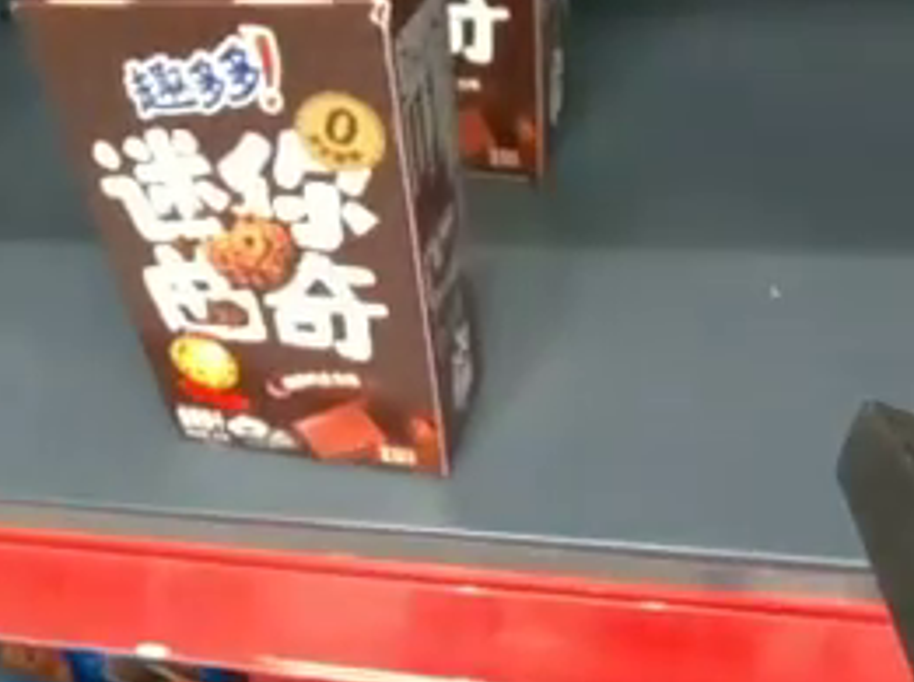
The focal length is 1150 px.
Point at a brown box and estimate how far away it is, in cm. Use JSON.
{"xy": [229, 29], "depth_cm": 24.9}
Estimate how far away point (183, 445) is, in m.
0.368
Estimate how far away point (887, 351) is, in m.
0.341
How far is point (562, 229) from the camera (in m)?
0.406
